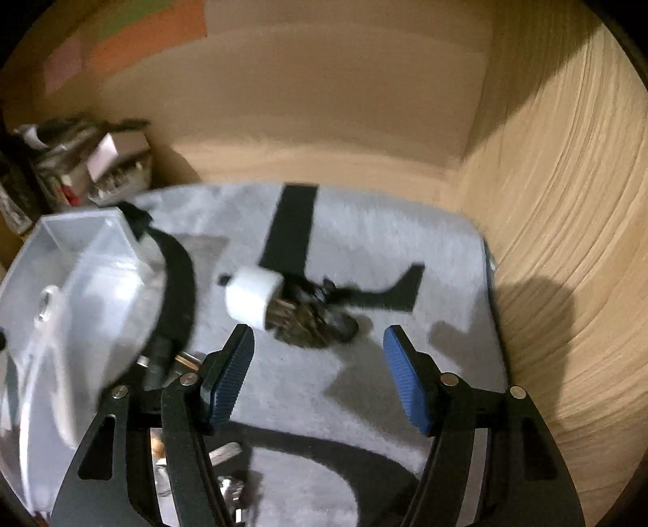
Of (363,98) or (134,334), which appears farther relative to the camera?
(363,98)

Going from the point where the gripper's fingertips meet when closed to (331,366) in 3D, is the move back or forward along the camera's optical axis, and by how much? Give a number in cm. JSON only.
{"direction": "forward", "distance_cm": 3.3}

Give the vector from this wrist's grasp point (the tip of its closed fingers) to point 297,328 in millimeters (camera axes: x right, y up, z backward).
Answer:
(-14, -5, -39)

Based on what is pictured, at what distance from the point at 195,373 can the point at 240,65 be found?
0.980ft

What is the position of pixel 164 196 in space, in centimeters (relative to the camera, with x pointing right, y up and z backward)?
(-19.8, 9.4, -27.0)

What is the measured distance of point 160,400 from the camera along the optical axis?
0.06 m

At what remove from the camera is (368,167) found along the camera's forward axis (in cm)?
29.4

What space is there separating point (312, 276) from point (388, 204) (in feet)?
0.38

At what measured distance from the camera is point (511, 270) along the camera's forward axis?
16.9cm

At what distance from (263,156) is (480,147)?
26.7 centimetres

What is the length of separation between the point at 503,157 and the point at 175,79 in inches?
15.09

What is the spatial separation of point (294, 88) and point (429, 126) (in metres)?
0.16

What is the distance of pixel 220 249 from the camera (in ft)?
0.74

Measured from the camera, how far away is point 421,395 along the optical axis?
68 mm

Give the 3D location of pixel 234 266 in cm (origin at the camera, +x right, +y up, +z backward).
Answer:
(-7.3, 0.2, -21.3)

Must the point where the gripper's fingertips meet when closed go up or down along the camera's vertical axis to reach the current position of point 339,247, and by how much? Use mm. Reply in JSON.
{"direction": "up", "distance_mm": 56}

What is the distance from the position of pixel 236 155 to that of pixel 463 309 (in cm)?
31.7

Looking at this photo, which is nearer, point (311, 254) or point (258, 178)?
point (311, 254)

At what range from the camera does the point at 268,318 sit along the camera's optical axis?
6.47 inches

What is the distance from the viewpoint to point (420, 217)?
0.771ft

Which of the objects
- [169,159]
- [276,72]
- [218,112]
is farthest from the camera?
[169,159]

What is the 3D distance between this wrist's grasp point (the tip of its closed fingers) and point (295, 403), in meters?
0.06

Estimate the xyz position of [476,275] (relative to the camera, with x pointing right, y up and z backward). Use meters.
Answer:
(0.146, -0.006, -0.196)

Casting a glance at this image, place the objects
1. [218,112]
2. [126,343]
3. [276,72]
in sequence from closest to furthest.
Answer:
1. [126,343]
2. [276,72]
3. [218,112]

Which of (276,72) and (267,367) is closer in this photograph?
(267,367)

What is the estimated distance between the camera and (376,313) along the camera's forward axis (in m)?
0.19

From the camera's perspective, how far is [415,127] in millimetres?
242
